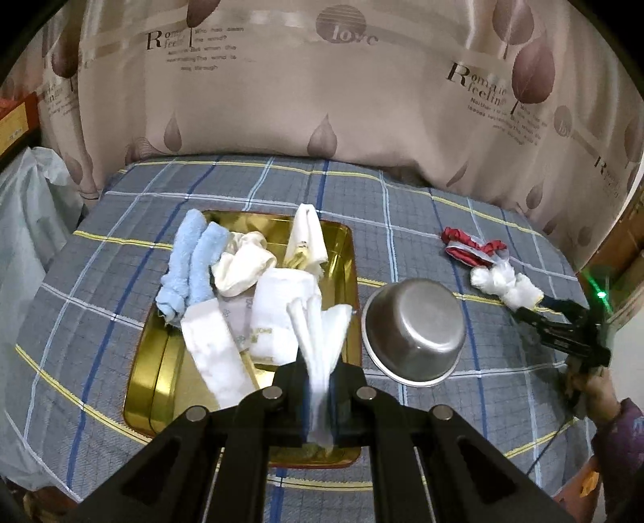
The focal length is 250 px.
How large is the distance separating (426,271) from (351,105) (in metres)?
0.294

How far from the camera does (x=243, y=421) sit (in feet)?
0.202

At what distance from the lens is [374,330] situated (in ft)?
0.789

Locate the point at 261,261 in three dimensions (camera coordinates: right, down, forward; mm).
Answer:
(-51, -14, 221)

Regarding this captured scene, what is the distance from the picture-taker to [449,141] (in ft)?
1.170

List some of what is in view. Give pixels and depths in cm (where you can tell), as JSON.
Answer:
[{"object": "gold tray", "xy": [342, 257], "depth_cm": 27.6}, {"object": "pale plastic bag", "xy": [28, 209]}, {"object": "beige leaf-print curtain", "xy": [322, 80], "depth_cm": 30.1}, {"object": "cream sock", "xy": [241, 265], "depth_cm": 21.7}, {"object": "folded white cloth", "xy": [320, 334]}, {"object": "steel bowl", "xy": [414, 326], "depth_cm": 21.3}]

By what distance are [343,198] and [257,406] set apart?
35.2 cm

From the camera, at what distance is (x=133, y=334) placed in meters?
0.200

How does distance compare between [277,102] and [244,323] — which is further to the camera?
[277,102]

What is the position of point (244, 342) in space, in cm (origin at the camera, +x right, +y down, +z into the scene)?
(-6.5, 5.8, 20.6)

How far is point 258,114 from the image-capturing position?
13.40 inches

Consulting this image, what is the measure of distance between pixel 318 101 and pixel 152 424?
477mm

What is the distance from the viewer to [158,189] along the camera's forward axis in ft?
1.122

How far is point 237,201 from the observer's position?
339mm

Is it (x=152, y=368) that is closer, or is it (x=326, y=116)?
(x=152, y=368)

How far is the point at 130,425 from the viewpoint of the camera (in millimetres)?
115

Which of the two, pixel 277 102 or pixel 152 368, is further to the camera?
pixel 277 102

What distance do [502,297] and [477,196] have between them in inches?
11.01
